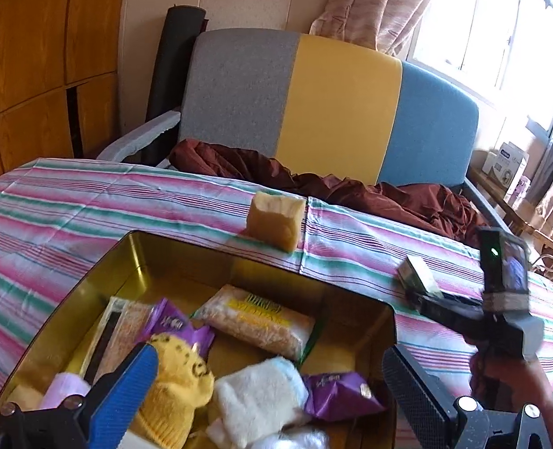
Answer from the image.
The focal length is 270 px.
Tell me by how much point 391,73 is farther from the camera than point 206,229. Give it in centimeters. Approx. 44.4 centimetres
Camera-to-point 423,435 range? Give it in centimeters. Approx. 5.7 centimetres
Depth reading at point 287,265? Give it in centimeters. Approx. 31.8 centimetres
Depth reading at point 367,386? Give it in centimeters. Approx. 16.9 centimetres
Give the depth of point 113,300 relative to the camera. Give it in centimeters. Approx. 21.5 centimetres
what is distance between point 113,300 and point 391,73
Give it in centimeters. Approx. 101.8 centimetres
